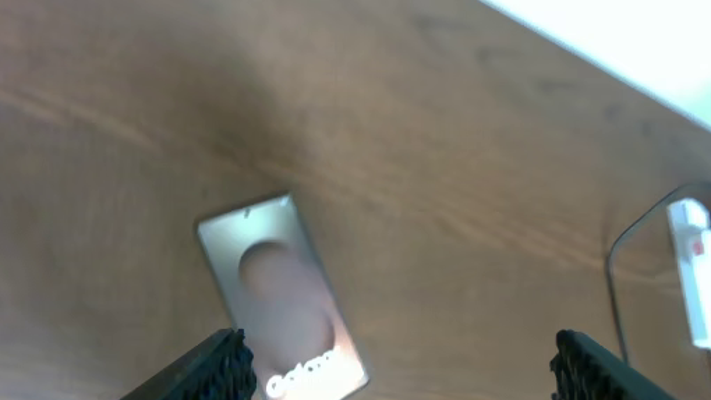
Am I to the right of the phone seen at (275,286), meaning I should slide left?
yep
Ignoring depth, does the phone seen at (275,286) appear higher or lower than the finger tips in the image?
higher
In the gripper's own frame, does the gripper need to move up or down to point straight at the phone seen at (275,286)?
down
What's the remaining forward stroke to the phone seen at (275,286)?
20 centimeters
